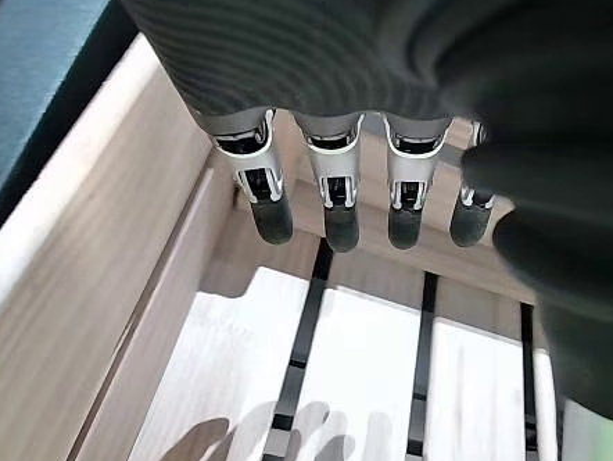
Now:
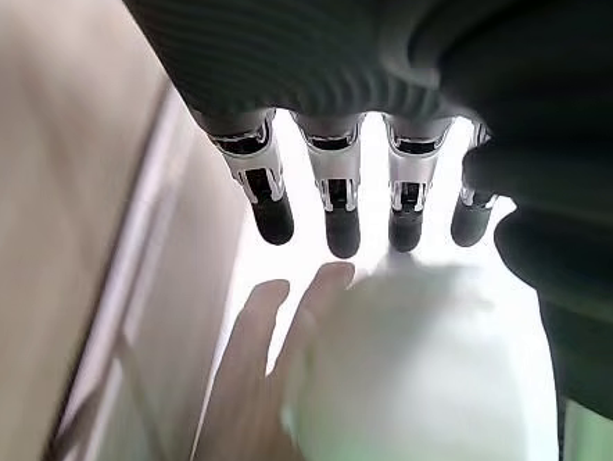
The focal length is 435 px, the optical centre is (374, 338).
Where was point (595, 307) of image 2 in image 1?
on the gripper
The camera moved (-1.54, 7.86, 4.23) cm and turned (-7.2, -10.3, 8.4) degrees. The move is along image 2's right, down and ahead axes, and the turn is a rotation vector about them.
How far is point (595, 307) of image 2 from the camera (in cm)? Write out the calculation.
Same point in image 1: it moves with the camera, so can't triangulate
Depth ≈ 5.8 cm
